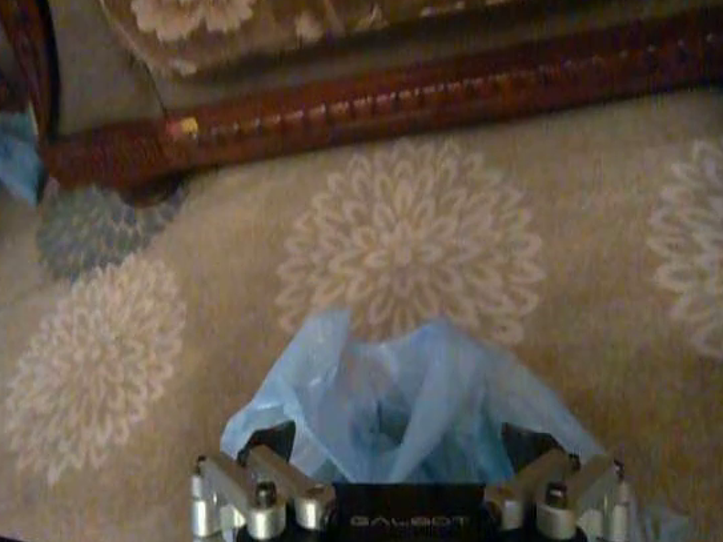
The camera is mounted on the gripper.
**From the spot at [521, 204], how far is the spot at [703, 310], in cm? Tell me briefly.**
approx 28.7 centimeters

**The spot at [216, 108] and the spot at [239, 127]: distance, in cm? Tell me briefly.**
That's roughly 4.3 centimeters.

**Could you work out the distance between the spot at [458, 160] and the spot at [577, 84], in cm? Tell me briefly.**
My estimate is 21.8 centimeters.

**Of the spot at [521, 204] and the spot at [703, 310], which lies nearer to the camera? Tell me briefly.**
The closer one is the spot at [703, 310].

